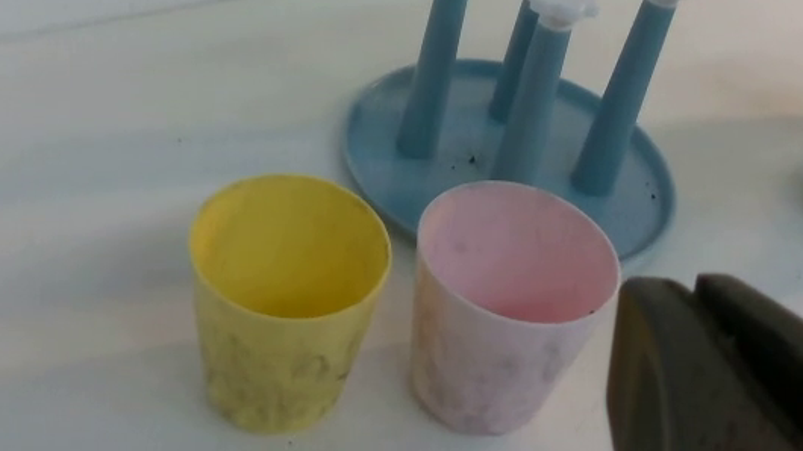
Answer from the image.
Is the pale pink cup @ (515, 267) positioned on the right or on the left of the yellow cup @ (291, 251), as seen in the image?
right
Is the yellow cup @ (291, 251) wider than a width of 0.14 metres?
No
